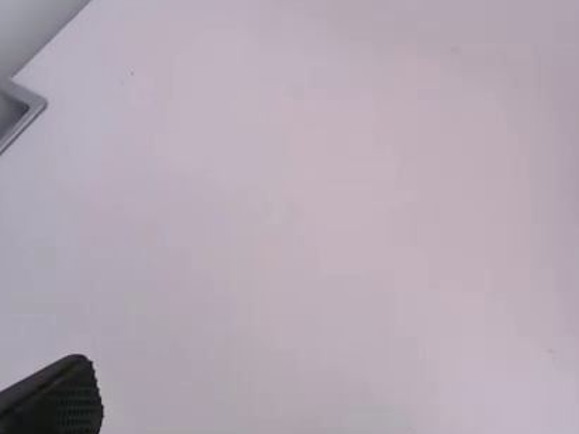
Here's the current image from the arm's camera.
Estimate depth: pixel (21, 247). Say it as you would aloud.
twenty-seven centimetres
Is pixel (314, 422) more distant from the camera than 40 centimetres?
nope
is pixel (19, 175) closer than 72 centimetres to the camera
yep
